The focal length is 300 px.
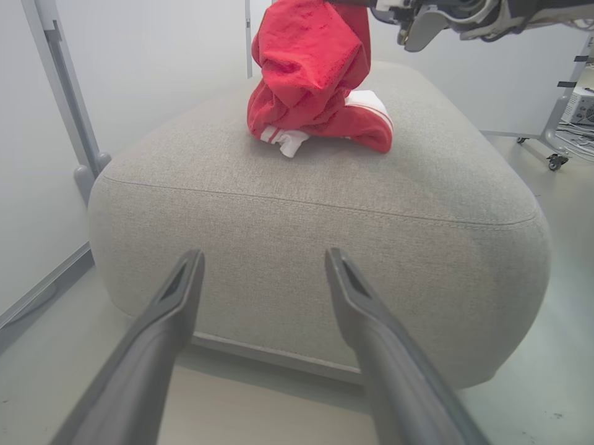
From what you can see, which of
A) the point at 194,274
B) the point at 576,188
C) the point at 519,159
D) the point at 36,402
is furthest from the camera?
the point at 519,159

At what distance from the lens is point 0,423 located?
1.270 ft

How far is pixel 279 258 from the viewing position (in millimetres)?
317

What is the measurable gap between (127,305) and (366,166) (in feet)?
1.21

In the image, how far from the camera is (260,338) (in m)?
0.38

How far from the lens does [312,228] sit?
0.31 m

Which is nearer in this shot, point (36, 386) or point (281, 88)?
point (281, 88)

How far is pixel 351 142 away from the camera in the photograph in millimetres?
365

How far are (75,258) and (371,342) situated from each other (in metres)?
0.76

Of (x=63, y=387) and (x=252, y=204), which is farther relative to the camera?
(x=63, y=387)

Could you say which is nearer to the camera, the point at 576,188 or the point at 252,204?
the point at 252,204

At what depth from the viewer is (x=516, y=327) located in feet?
1.05

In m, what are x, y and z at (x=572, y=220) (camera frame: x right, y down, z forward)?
(0.815, -0.006, 0.933)

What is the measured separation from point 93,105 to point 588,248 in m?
1.26

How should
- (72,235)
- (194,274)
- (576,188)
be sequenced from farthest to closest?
(576,188)
(72,235)
(194,274)

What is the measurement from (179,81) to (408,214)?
935 mm

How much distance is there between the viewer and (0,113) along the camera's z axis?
441 mm

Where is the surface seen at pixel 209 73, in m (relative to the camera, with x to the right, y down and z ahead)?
(-0.339, -0.582, 1.166)

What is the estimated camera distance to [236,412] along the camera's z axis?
1.454 feet

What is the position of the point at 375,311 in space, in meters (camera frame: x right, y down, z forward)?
(0.020, 0.023, 0.078)

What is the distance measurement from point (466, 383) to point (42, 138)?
0.78 metres

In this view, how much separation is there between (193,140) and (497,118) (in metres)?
1.36

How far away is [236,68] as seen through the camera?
4.660 feet
